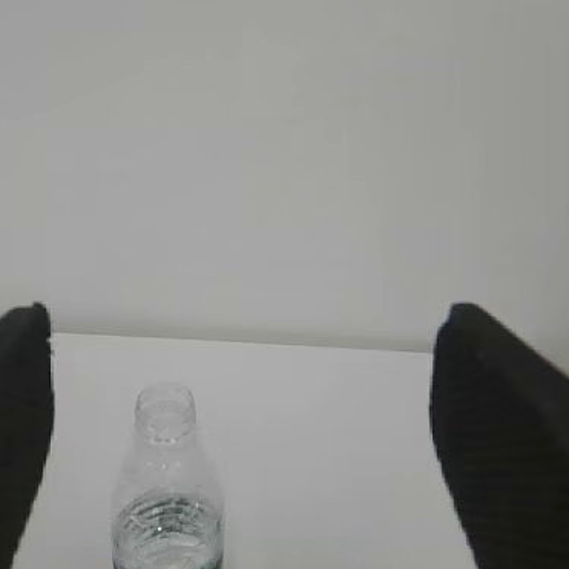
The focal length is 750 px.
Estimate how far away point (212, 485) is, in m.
0.388
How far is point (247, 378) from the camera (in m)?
0.631
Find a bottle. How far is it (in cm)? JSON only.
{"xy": [169, 505], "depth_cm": 37.4}
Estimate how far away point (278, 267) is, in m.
0.659
